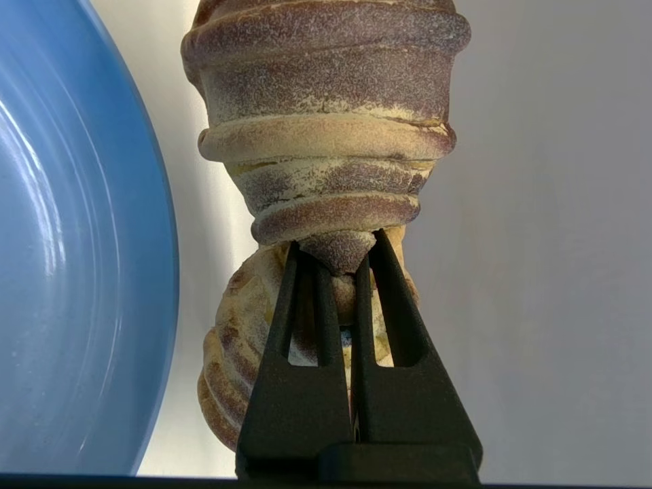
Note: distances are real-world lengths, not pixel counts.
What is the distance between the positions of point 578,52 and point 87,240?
43.9 centimetres

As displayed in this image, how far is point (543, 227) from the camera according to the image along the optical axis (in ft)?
1.406

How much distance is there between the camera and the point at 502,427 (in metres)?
0.458

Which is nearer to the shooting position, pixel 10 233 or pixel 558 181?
pixel 10 233

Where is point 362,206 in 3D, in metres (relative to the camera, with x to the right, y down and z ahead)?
(0.008, -0.009, 0.105)

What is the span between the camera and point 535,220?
431 mm

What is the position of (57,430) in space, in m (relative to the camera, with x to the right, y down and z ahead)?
(-0.087, 0.061, 0.135)

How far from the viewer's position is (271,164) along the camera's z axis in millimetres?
104

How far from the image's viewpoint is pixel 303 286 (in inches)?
4.39

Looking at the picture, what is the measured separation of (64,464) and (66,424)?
0.012m

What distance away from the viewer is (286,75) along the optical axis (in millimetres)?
97

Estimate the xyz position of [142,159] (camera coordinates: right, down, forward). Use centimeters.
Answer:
(-6.2, -2.9, 14.4)

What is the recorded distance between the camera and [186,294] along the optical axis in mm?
198

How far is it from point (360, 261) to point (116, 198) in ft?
0.288

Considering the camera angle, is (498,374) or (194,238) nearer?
(194,238)

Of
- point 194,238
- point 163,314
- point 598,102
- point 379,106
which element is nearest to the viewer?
point 379,106

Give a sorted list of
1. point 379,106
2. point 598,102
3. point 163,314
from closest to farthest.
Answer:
point 379,106 → point 163,314 → point 598,102

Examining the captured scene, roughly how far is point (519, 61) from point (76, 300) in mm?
434

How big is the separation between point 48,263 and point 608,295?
0.447 metres

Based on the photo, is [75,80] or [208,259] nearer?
[75,80]

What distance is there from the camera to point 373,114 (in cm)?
10.1

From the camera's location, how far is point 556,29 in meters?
0.414

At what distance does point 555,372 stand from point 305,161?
427 mm
